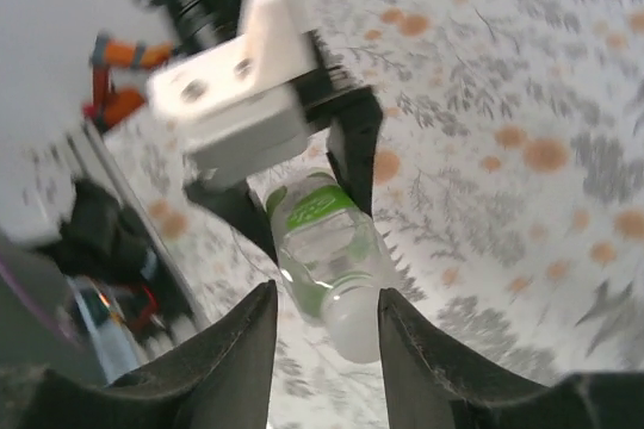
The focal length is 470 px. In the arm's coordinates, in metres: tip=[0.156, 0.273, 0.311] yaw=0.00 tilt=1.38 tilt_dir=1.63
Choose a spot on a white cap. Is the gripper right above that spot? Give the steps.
White cap: at (350, 306)
Going straight down, the gripper lands at: (369, 343)
Error right in the picture ~ -0.005 m
Error up in the picture ~ 0.013 m
Picture right, in the arm's axes = (cos(yaw), sin(yaw)) = (cos(0.00), sin(0.00)) = (1.000, 0.000)
Picture up, in the arm's axes = (-sin(yaw), cos(yaw)) = (0.000, 1.000)
Move = error right * picture right + error up * picture up = -0.005 * (1.000, 0.000) + 0.013 * (0.000, 1.000) = (-0.005, 0.013) m
Target = tip + move = (0.156, 0.273) + (-0.005, 0.013) = (0.151, 0.286) m
Length of the move = sqrt((-0.005)**2 + 0.013**2) = 0.014 m
Lined up (within 0.02 m)? 0.014 < 0.02, so yes
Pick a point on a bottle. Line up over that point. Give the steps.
Bottle: at (336, 266)
Going straight down, the gripper lands at: (369, 343)
Error right in the picture ~ -0.015 m
Error up in the picture ~ 0.039 m
Picture right, in the arm's axes = (cos(yaw), sin(yaw)) = (cos(0.00), sin(0.00)) = (1.000, 0.000)
Picture up, in the arm's axes = (-sin(yaw), cos(yaw)) = (0.000, 1.000)
Move = error right * picture right + error up * picture up = -0.015 * (1.000, 0.000) + 0.039 * (0.000, 1.000) = (-0.015, 0.039) m
Target = tip + move = (0.156, 0.273) + (-0.015, 0.039) = (0.141, 0.312) m
Length of the move = sqrt((-0.015)**2 + 0.039**2) = 0.042 m
Lined up before moving (within 0.02 m)? 0.042 >= 0.02, so no
